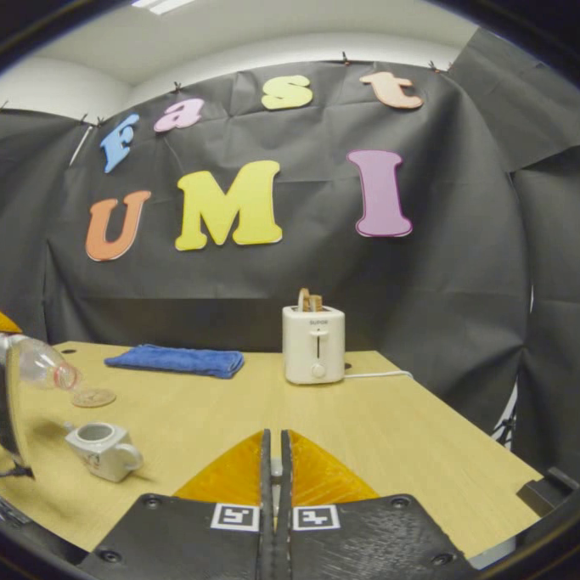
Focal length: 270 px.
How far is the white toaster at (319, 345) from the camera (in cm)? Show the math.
Physical span ≈ 12.4 cm
Opposite edges: (283, 345), (344, 345)
Span in pixels = 344 - 283 = 61 px
Depth = focal length × physical span / span in pixels = 270 × 12.4 / 61 = 54.9 cm
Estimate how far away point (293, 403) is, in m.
0.45
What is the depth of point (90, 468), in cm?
17.9
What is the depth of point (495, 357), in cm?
56.6
